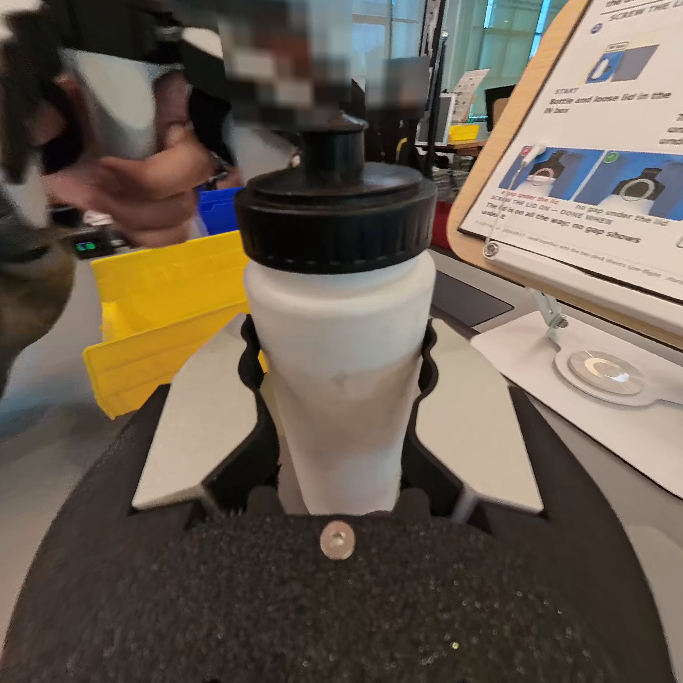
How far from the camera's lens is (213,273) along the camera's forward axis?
426 mm

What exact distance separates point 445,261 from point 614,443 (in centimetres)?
39.8

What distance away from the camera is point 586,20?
0.224 metres

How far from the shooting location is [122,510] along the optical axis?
5.6cm

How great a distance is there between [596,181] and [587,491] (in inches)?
9.69

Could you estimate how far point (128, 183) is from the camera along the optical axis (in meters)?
0.149

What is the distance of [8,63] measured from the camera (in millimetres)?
72

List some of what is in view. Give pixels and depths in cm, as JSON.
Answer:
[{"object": "upright white bottle", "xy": [338, 354], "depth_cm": 9.3}]

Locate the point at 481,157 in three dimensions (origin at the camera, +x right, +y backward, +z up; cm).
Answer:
(13.6, -27.7, 17.8)

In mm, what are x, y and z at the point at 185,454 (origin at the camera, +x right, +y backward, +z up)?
(-36, -67, -26)

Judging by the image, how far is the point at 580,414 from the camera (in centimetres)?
26.1

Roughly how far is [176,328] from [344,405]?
0.624 ft

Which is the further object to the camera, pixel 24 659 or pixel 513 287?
pixel 513 287

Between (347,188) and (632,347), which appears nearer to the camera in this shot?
(347,188)

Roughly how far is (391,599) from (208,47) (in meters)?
0.195

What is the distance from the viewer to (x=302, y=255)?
76 millimetres

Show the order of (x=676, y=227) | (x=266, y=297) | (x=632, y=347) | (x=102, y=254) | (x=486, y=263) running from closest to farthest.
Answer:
(x=266, y=297), (x=676, y=227), (x=486, y=263), (x=632, y=347), (x=102, y=254)

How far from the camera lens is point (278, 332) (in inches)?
3.70
